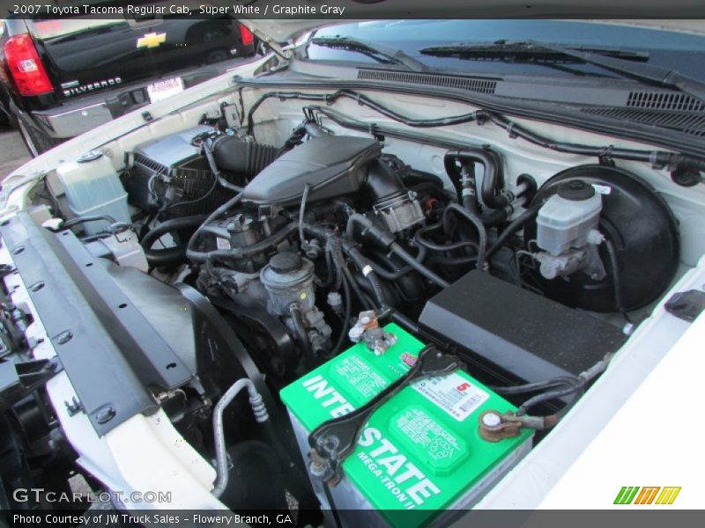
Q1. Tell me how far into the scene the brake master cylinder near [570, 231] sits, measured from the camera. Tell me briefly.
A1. 884 mm or so.

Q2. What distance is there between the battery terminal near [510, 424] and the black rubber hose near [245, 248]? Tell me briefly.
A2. Somewhere around 617 mm.

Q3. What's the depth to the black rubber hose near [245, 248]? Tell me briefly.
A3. Estimated at 1112 mm.

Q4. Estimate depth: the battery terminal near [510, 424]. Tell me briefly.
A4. About 665 mm from the camera.

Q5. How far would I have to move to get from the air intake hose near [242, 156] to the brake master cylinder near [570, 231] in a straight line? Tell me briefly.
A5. Roughly 843 mm.

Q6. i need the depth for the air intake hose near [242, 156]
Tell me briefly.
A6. That's 1453 mm.

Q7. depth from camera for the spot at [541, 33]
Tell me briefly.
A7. It's roughly 1126 mm from the lens.

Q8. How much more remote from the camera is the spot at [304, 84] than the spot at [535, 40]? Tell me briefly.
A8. Looks like 349 mm.

